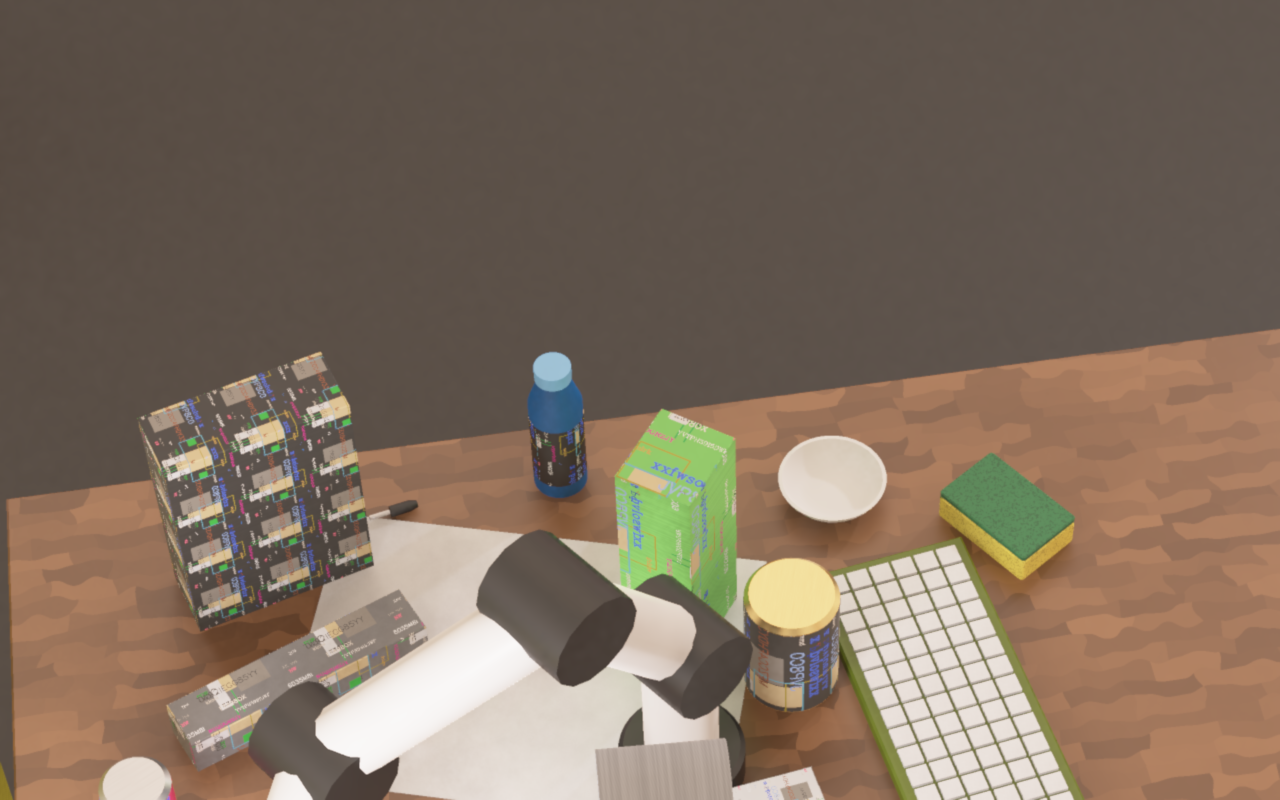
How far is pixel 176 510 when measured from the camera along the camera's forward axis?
2436mm

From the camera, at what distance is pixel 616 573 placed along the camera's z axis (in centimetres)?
258.2

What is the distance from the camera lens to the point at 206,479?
242.5 centimetres

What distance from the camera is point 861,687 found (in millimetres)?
2486

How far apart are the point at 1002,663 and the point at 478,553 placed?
1.431 ft

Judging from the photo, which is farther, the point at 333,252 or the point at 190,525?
the point at 333,252

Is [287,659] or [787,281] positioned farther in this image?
[787,281]

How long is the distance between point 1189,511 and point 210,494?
2.611 ft

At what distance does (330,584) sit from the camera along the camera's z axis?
2583 millimetres

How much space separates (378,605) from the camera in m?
2.521

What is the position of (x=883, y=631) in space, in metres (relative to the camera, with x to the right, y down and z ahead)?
(0.192, 0.183, 2.516)

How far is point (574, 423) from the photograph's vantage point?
256.9 cm

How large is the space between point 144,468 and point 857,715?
1.301 metres

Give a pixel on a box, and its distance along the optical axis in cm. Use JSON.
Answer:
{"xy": [680, 509], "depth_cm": 237.3}

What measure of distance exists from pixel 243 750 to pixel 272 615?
0.427ft

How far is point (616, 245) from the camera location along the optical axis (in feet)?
12.305

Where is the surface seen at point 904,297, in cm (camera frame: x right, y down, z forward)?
(30.6, -11.9, 368.5)
